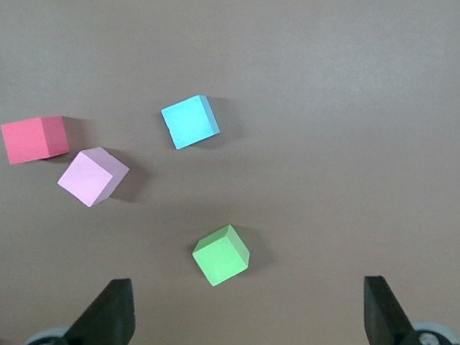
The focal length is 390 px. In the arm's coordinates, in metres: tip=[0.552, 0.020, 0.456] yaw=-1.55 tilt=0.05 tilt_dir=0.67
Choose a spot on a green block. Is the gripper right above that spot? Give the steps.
Green block: pixel (221, 255)
Going straight down, the gripper lands at: (275, 154)
Offset right in the image ~ -0.080 m
Offset up in the image ~ -0.139 m
Image right, in the arm's axes = (cos(yaw), sin(yaw)) = (cos(-1.55), sin(-1.55)) = (0.021, -1.000)
Image up, in the arm's axes = (-sin(yaw), cos(yaw)) = (1.000, 0.021)
Move = offset right * image right + offset up * image up = -0.080 * (0.021, -1.000) + (-0.139) * (1.000, 0.021) = (-0.141, 0.077) m
Goal = tip + move = (0.552, 0.020) + (-0.141, 0.077) = (0.411, 0.097) m
Length of the move = sqrt((-0.141)**2 + 0.077**2) = 0.161 m
Lined up (within 0.02 m)? 0.161 >= 0.02, so no
